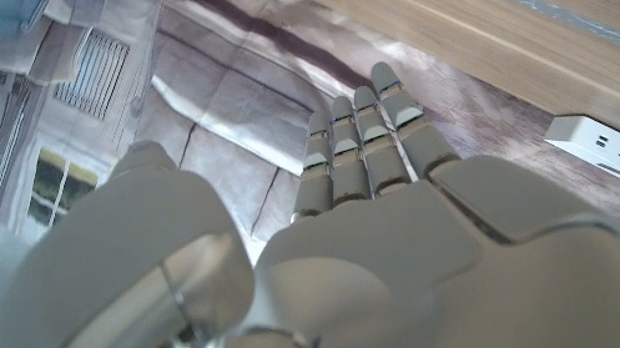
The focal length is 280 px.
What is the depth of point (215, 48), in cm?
56.6
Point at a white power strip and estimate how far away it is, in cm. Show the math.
Position in the image: (576, 134)
Edge pixels: (601, 167), (618, 131)
Span in pixels = sqrt((618 - 601)**2 + (167 - 131)**2) = 40 px
Physical span ~ 5.8 cm
Distance from the camera = focal length * physical span / span in pixels = 280 * 5.8 / 40 = 40.6 cm
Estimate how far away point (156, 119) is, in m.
0.569
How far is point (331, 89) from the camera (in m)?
0.562
